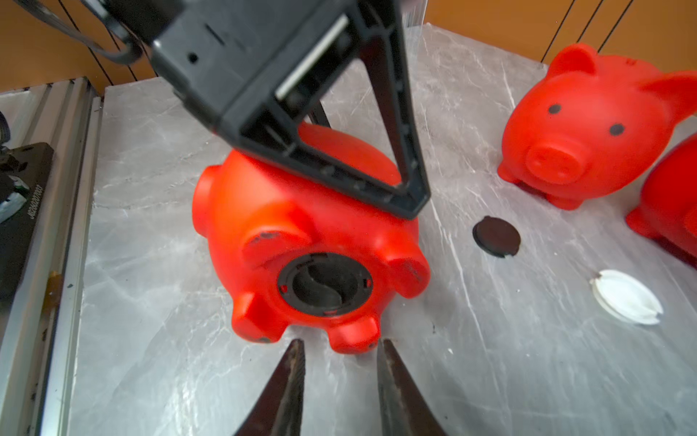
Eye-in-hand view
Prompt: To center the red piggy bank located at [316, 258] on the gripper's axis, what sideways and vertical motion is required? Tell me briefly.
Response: Go 1.1 cm left and 2.7 cm up.

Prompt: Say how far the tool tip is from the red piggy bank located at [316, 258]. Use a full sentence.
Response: Right now, the red piggy bank located at [316, 258] is 3.6 cm from the gripper tips.

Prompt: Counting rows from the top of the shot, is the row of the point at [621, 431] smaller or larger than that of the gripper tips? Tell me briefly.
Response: The row number is larger for the point at [621, 431].

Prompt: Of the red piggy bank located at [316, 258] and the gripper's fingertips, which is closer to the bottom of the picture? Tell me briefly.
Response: The gripper's fingertips are closer to the bottom edge than the red piggy bank located at [316, 258].

